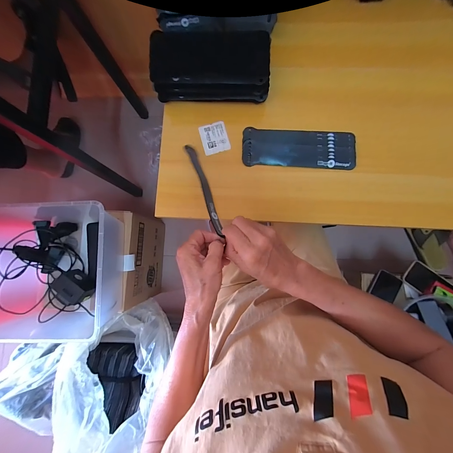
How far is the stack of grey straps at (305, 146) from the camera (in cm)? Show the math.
Edges: (242, 147), (356, 150)
Real size ≈ 20.6 cm
Size in the image = sqrt((356 - 242)^2 + (150 - 147)^2) = 114 px
Focal length ≈ 220 px
Depth = focal length * real size / size in the image = 220 * 20.6 / 114 = 39.8 cm
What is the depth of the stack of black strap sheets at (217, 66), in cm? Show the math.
Edges: (148, 66), (269, 67)
Real size ≈ 21.4 cm
Size in the image = sqrt((269 - 148)^2 + (67 - 66)^2) = 121 px
Depth = focal length * real size / size in the image = 220 * 21.4 / 121 = 38.9 cm
